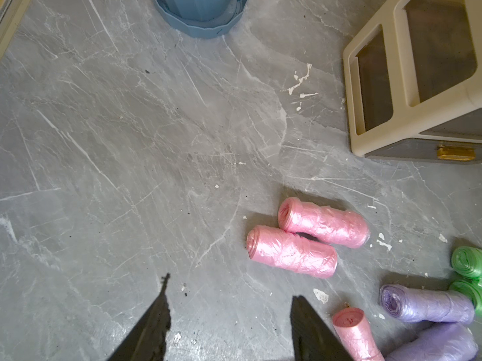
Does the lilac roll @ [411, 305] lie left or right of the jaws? Right.
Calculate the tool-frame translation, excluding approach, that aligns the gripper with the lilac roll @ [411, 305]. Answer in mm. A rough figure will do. 214 mm right; 147 mm down.
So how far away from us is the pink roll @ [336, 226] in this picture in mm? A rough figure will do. About 257 mm.
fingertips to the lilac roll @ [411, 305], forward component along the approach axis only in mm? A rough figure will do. About 107 mm.
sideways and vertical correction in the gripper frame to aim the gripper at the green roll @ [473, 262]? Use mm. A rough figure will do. 321 mm right; 129 mm down.
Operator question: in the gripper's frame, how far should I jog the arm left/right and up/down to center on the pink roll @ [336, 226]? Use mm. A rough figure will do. 127 mm right; 70 mm down.
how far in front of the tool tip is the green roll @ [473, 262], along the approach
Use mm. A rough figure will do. About 152 mm.
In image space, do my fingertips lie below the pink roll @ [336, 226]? Yes.
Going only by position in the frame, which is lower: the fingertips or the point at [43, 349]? The point at [43, 349].
